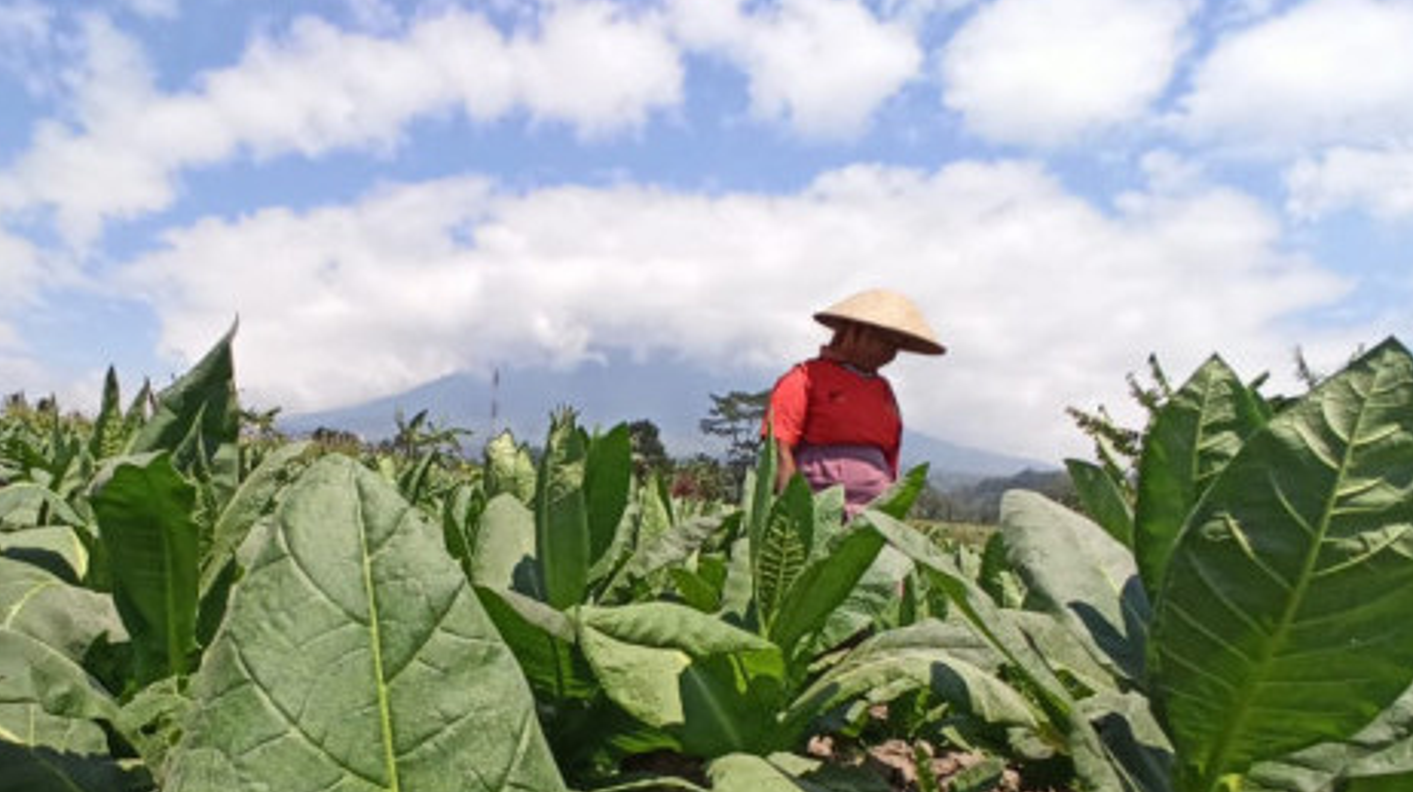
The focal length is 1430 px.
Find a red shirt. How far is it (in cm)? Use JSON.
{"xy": [836, 408], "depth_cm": 457.4}
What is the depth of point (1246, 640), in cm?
159.5
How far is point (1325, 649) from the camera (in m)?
1.571
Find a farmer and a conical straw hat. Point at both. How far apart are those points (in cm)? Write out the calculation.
Farmer: pixel (848, 399), depth: about 458.5 cm
Conical straw hat: pixel (885, 319), depth: about 487.8 cm
Gap in the image plane: about 36.1 cm
Depth gap = 487.8 - 458.5 = 29.3 cm
Straight-line distance = sqrt(gap in the image plane^2 + depth gap^2) = sqrt(36.1^2 + 29.3^2) = 46.5 cm
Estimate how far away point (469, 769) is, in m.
1.160
